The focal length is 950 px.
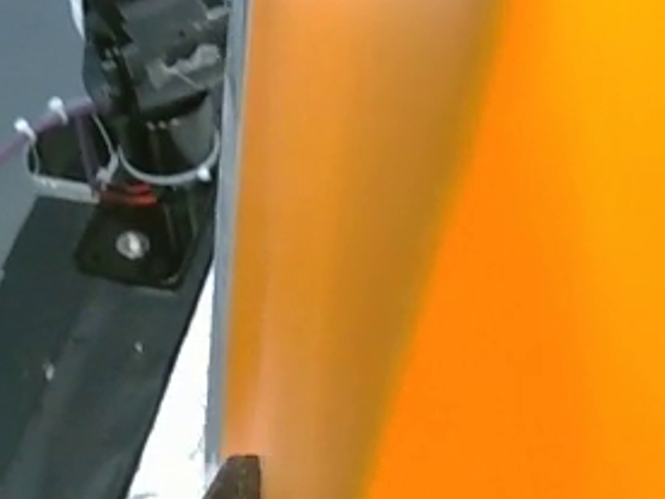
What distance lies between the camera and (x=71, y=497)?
47.7cm

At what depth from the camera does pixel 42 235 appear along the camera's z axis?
1.949 ft

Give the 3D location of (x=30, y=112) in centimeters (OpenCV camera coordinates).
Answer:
(-21.2, -9.5, 66.6)

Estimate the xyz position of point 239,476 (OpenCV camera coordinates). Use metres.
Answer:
(-0.013, 0.031, 0.127)

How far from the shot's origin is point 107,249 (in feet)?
1.906

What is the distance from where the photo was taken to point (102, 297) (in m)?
0.562

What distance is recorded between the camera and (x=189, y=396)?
1.699 ft

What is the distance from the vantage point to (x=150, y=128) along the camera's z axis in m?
0.562

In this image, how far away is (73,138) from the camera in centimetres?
64.3

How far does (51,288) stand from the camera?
56.6cm

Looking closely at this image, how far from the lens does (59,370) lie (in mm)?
528
